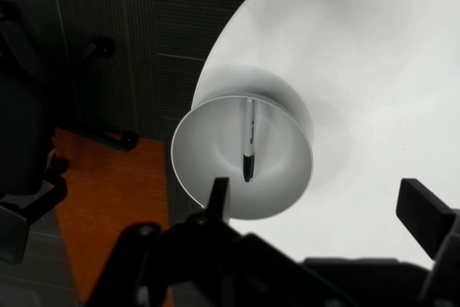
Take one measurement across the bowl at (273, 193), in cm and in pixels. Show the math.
Physical size: about 16.0 cm
Edge pixels: (241, 95), (241, 219)
Size in the image = 219 - 95 = 124 px
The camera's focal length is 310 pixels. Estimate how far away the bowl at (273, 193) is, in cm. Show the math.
Depth = focal length * physical size / size in the image = 310 * 16.0 / 124 = 40.0 cm
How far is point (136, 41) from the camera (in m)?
1.13
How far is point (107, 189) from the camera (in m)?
1.51
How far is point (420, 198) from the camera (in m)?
0.14
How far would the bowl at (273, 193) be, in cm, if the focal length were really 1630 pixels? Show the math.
Depth = focal length * physical size / size in the image = 1630 * 16.0 / 124 = 210.3 cm
